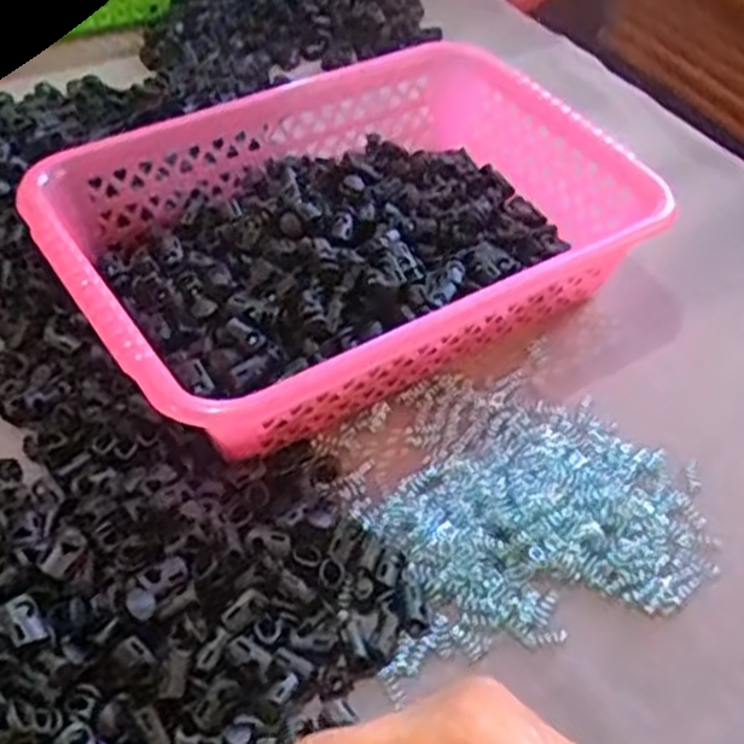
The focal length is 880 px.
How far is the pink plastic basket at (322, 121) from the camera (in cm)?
50.7
